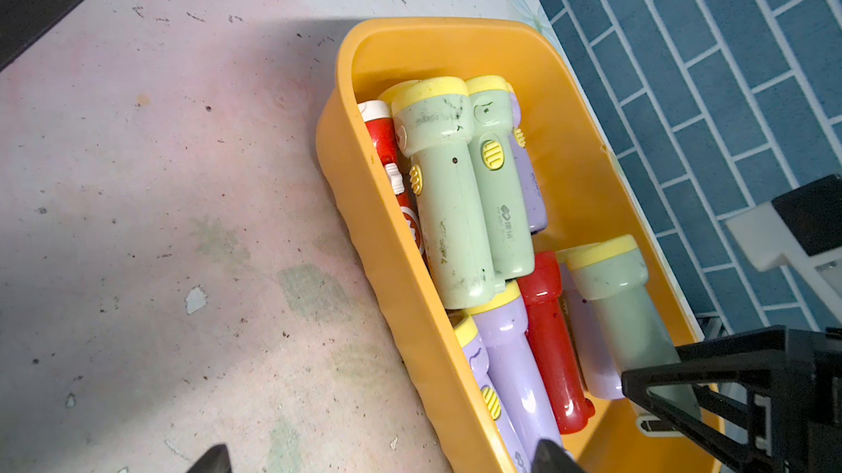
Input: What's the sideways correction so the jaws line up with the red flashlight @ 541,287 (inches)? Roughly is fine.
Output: To line the gripper up with the red flashlight @ 541,287, it needs to move 4 in to the right.
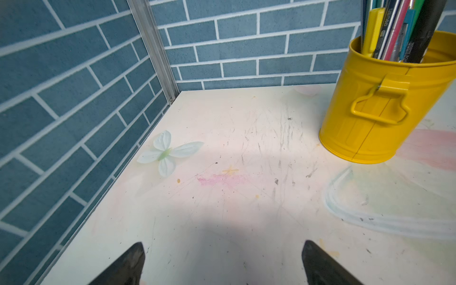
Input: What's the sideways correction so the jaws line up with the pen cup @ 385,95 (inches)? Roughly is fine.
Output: To line the gripper up with the pen cup @ 385,95, it needs to move 6 in to the right.
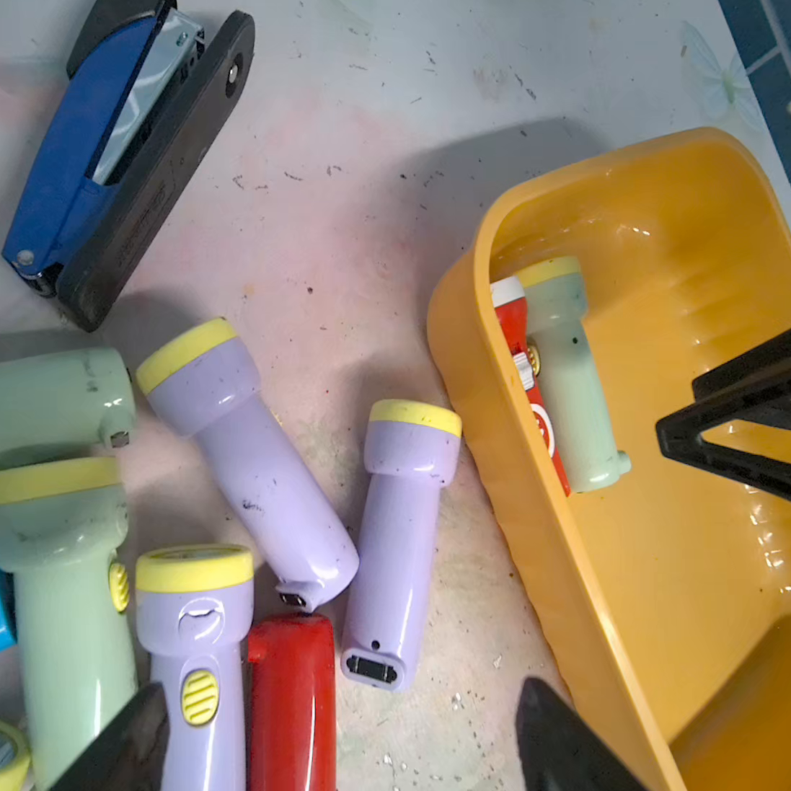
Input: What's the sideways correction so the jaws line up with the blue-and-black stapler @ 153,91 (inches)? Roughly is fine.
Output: To line the gripper up with the blue-and-black stapler @ 153,91, it needs to move 3 in to the left.
